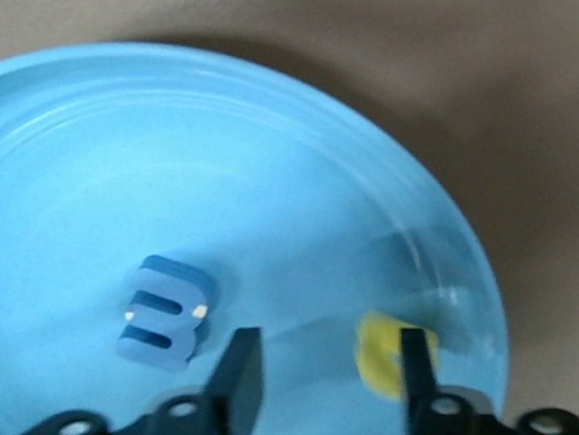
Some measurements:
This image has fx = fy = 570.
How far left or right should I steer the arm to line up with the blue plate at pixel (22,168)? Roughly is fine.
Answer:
Left: 3 in.
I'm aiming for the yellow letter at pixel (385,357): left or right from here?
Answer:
Right.
